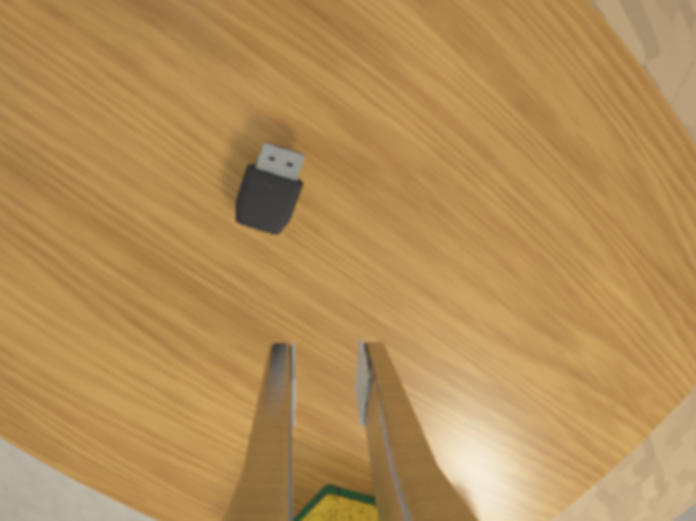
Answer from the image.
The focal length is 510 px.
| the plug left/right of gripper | Left. |
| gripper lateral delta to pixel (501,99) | Right: 64 millimetres. |
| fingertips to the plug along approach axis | 47 millimetres. |
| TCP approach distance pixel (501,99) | 57 millimetres. |
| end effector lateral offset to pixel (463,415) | Right: 71 millimetres. |
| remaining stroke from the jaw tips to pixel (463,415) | 54 millimetres. |
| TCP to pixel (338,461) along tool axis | 52 millimetres. |
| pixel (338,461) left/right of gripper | Right. |
